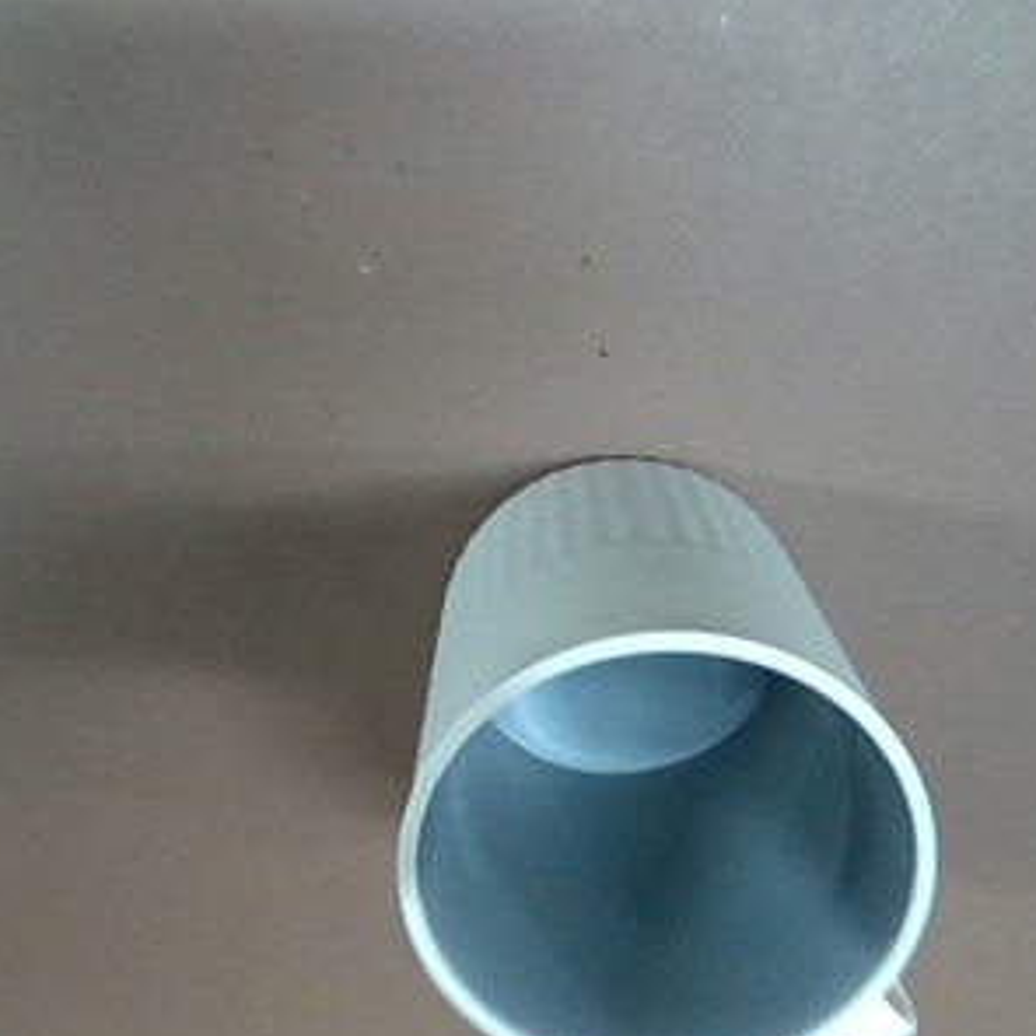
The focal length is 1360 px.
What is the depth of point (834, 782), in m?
0.246
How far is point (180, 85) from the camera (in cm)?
25.2
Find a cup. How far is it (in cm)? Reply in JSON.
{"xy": [666, 834], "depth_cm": 27.9}
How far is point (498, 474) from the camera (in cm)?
28.0
